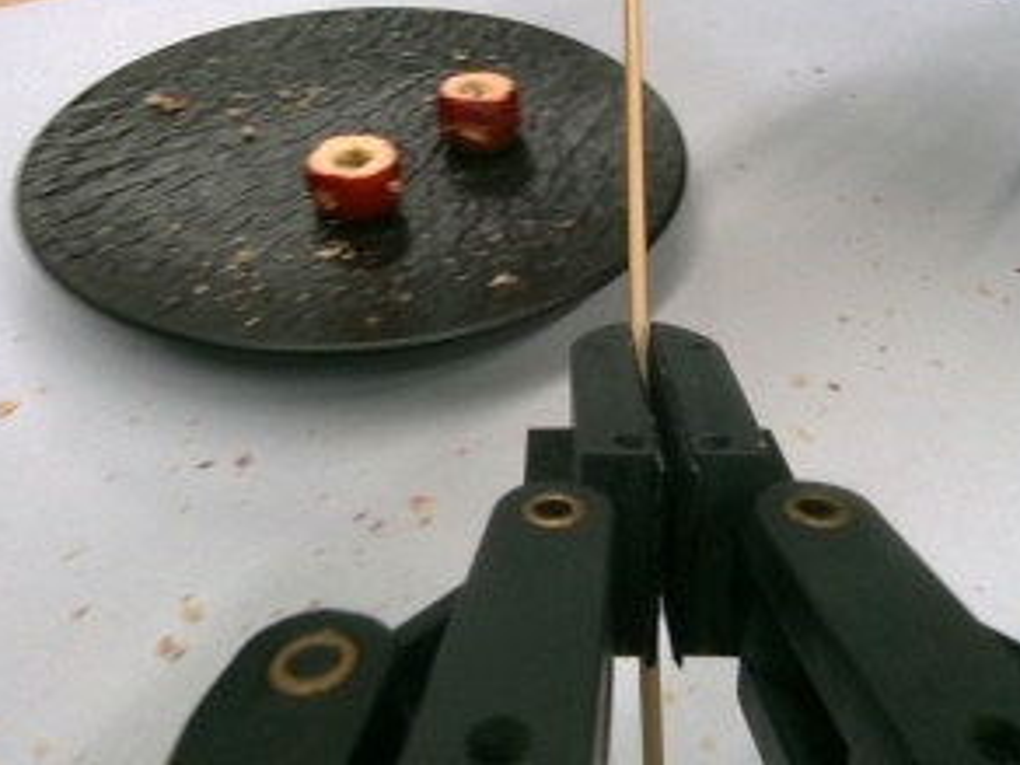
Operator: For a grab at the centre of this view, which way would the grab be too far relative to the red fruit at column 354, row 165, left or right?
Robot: right
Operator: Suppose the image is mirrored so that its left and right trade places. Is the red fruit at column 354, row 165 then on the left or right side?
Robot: right
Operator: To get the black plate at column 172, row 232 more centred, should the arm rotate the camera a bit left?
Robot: yes
